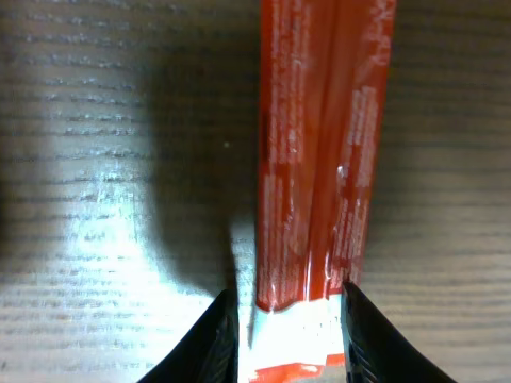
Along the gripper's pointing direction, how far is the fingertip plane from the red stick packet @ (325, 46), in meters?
0.008 meters
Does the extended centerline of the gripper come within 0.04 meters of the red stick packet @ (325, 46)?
No
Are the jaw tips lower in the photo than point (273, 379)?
No
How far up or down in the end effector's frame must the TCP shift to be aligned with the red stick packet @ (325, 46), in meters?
Up: 0.068 meters
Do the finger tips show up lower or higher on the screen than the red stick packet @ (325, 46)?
Lower
